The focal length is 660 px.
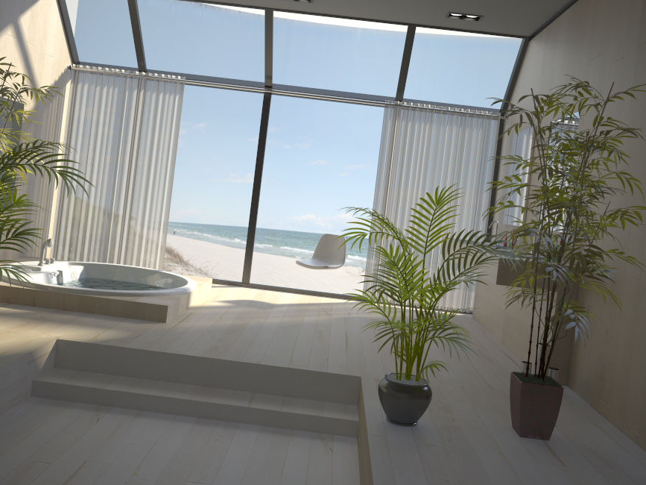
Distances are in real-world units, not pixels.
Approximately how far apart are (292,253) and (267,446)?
13850mm

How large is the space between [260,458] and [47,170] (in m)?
1.75

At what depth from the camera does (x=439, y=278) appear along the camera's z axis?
3.25 metres

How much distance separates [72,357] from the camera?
4007mm

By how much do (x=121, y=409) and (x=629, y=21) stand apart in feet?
12.2

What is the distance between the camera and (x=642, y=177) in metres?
3.52

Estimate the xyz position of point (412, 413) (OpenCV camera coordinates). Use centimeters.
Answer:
(42, 79, 313)

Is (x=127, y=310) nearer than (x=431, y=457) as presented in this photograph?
No

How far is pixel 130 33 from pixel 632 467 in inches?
599

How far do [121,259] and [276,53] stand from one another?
11.2m

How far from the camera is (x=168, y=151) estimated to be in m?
6.83

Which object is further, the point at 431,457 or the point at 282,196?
the point at 282,196

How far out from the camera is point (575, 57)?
15.7ft

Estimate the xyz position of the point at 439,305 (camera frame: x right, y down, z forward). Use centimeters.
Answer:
(120, 64, 685)

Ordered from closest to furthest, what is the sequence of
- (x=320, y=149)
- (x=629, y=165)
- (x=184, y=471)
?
(x=184, y=471) < (x=629, y=165) < (x=320, y=149)

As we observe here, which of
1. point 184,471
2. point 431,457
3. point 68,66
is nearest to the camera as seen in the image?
point 431,457

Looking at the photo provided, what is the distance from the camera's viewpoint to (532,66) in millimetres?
5925

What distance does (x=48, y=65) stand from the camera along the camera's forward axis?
6305 mm

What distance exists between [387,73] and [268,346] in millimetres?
13538

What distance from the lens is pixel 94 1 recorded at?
1502cm

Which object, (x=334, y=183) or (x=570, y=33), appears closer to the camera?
(x=570, y=33)

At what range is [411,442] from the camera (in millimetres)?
2984

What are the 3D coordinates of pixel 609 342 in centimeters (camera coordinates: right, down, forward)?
(161, 56, 376)
